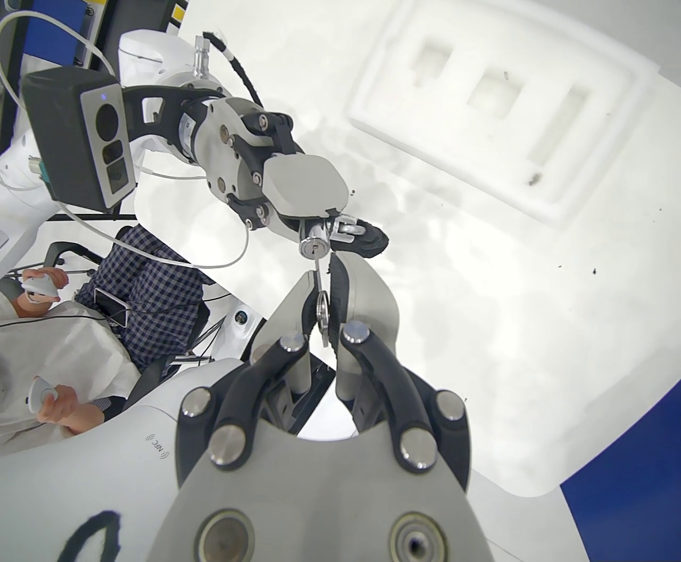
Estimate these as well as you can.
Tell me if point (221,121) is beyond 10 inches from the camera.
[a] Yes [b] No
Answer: b
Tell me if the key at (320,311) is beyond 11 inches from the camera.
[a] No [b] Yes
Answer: a
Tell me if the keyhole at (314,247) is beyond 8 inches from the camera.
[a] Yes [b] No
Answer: b
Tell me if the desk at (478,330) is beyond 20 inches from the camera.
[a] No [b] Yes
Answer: a
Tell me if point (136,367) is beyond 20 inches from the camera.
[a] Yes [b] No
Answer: a
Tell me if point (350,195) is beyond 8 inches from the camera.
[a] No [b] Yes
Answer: b
